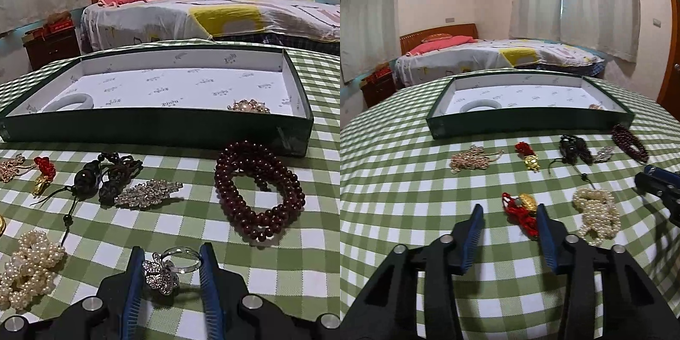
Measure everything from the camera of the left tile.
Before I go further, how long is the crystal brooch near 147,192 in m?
0.046 m

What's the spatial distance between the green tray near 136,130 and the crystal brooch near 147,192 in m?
0.065 m

